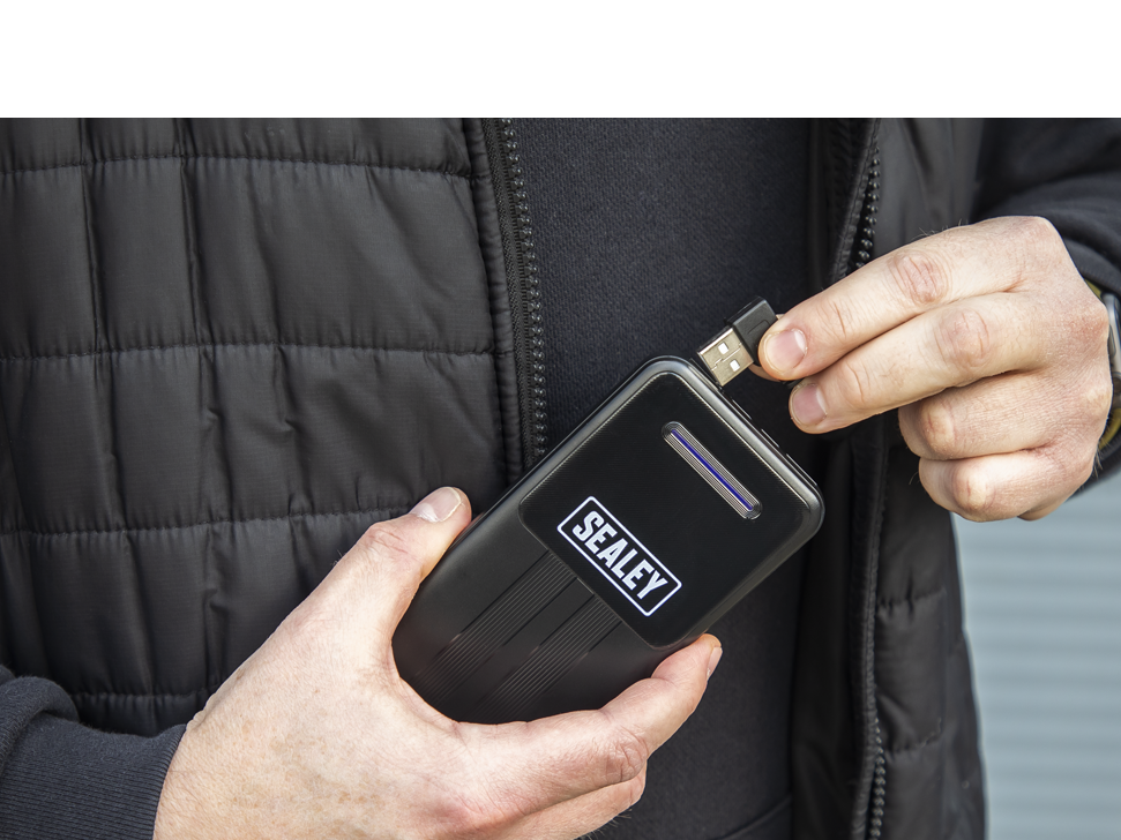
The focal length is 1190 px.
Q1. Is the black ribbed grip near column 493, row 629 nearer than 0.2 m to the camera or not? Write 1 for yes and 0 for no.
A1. 0

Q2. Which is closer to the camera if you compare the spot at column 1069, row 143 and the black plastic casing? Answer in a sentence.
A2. That would be the black plastic casing.

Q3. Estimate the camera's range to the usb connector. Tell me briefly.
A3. Roughly 0.379 m.

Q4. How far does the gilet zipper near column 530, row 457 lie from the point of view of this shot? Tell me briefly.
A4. 0.395 m from the camera.

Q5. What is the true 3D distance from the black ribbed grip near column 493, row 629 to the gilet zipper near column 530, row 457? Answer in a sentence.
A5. I get 0.059 m.

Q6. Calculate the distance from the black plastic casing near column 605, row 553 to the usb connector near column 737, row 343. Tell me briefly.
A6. Close to 0.079 m.

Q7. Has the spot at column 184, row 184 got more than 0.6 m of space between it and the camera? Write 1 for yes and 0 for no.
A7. 0

